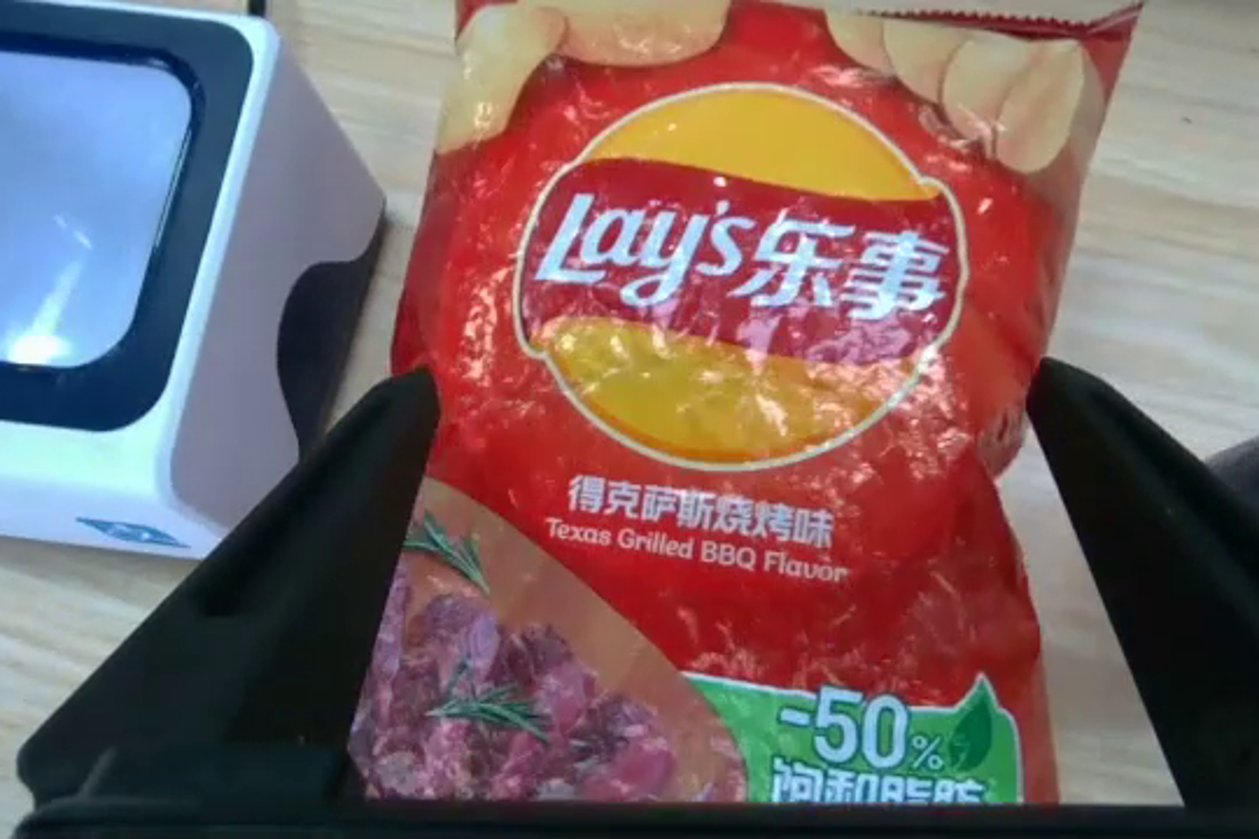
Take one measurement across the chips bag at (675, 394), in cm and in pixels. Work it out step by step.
True size ≈ 12.3 cm
Edge pixels: (396, 366), (1019, 430)
Size in pixels = √((1019 - 396)² + (430 - 366)²) = 626 px
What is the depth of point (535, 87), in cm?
16.7
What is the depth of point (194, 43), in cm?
16.7
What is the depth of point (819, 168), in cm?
15.0
